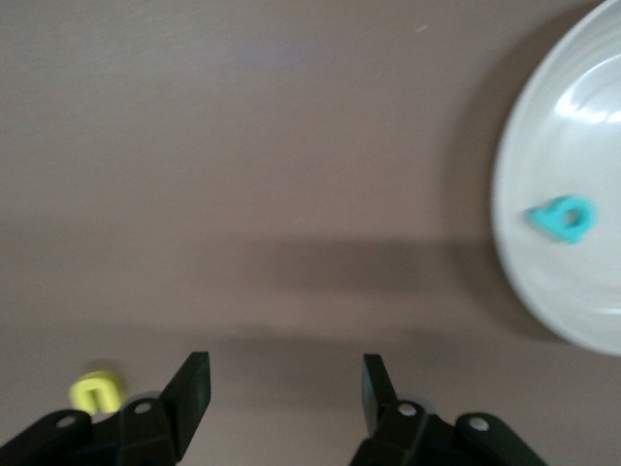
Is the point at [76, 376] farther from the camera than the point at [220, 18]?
yes
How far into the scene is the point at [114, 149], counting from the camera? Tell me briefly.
Along the camera's viewing axis, the point at [114, 149] is 7.8 inches out.
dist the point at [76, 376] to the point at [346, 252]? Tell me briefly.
Straight-line distance, the point at [76, 376] to the point at [346, 252]: 7.0 inches.
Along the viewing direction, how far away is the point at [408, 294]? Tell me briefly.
Relative to the camera, the point at [408, 294] sits at a depth of 8.8 inches.
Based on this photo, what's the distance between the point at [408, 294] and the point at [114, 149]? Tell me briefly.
distance from the point at [408, 294] to the point at [114, 149] is roughly 7.2 inches
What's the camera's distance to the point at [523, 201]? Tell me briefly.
The point at [523, 201] lies at roughly 8.2 inches from the camera.
